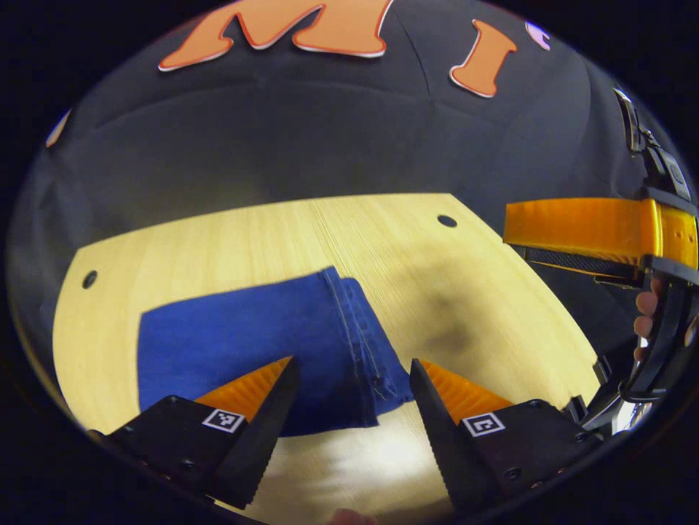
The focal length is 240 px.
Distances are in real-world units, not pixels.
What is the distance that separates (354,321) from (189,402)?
213mm

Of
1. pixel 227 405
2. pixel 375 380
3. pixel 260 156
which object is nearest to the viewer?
pixel 227 405

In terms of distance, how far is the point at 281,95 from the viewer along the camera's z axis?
0.225 m

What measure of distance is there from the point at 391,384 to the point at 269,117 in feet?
1.352

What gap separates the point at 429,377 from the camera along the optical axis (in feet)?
0.389

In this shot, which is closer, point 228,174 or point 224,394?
point 224,394

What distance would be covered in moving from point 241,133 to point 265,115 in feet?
0.159

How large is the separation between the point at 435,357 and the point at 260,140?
0.424 meters

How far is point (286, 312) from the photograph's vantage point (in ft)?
0.850

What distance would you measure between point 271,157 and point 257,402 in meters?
0.356

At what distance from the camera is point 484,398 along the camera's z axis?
8.4cm

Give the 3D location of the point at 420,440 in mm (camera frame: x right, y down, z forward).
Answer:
(76, 221, 175)

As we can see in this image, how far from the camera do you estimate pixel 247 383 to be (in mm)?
106

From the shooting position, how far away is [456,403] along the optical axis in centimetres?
8.5

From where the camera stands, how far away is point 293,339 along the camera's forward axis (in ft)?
0.783

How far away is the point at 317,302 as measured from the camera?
0.272m

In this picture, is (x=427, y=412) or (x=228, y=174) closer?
(x=427, y=412)

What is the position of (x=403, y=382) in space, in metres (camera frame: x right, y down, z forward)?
(0.058, 0.151, 0.222)

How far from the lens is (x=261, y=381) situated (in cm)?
11.1

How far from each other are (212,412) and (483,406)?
0.122m

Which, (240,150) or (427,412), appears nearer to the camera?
(427,412)

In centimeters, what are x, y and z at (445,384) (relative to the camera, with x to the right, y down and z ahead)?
(5.4, 7.8, 10.7)

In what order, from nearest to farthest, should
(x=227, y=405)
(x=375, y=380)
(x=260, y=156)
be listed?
(x=227, y=405), (x=375, y=380), (x=260, y=156)
